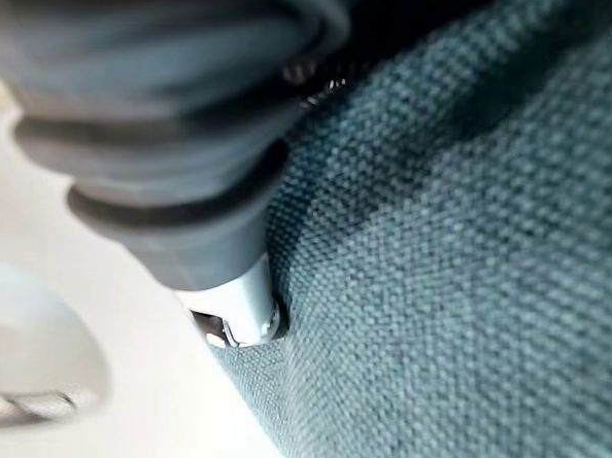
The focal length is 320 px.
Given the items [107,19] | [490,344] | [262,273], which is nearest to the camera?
[107,19]

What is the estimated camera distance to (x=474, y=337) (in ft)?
0.221

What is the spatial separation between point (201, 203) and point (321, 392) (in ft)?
0.208

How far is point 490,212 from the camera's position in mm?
61

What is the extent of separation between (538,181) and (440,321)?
0.108ft

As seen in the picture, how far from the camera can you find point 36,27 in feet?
0.144

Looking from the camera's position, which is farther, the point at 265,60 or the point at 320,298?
the point at 320,298

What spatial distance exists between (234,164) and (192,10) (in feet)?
0.078

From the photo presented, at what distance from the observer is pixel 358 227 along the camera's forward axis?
76 mm

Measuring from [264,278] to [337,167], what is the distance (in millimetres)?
36

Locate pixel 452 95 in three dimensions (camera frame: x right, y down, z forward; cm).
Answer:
(2.7, -2.5, 6.4)

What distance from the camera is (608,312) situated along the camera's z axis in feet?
0.162

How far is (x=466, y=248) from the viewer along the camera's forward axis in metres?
0.066

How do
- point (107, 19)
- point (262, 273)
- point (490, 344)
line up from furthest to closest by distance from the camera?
point (262, 273)
point (490, 344)
point (107, 19)

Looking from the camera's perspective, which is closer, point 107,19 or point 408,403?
point 107,19

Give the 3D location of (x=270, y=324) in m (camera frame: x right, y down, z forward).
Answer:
(-0.011, 0.030, 0.099)

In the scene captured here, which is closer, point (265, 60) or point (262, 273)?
point (265, 60)

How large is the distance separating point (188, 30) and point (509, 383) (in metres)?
0.095

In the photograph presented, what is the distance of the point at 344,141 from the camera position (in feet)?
0.283

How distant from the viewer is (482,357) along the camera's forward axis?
0.067 meters

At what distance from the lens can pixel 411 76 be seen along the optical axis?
6.7 cm

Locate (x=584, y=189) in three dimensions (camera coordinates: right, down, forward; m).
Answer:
(0.043, -0.006, 0.052)

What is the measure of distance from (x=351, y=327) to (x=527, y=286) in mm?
38
